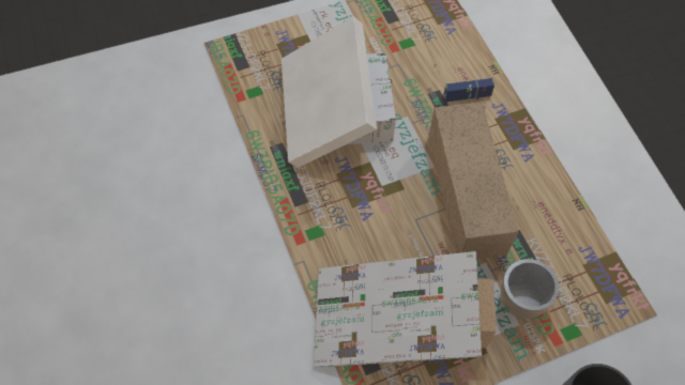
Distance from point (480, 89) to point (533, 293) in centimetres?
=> approx. 31.0 cm
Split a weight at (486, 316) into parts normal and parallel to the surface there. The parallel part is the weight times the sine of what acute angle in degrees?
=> approx. 0°
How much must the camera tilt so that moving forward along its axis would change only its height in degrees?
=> approx. 28°
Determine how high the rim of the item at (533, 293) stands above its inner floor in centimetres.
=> approx. 5.0 cm
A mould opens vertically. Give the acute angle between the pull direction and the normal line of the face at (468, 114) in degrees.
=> approx. 0°
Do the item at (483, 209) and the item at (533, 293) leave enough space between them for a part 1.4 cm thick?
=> yep
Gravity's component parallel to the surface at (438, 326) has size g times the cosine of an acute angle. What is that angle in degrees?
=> approx. 70°
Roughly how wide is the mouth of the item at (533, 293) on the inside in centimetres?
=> approx. 5.7 cm
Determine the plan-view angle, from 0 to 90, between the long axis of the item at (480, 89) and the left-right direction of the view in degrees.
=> approx. 9°
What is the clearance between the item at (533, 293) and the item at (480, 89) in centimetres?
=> approx. 28.1 cm
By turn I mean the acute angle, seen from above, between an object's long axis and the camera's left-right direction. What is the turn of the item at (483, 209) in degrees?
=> approx. 82°
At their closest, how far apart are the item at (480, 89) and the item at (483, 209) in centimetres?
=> approx. 5.4 cm
